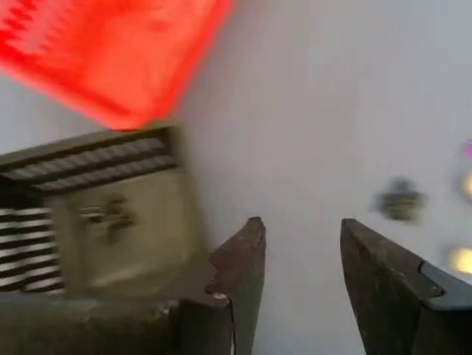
[request] Estimate the camera's range to the black basket at x=75, y=227.
[reply] 20.5 cm
[request] Estimate the camera's range to the surface at x=256, y=300.
[reply] 8.4 cm
[request] Estimate the camera's range to the surface at x=191, y=253.
[reply] 20.1 cm
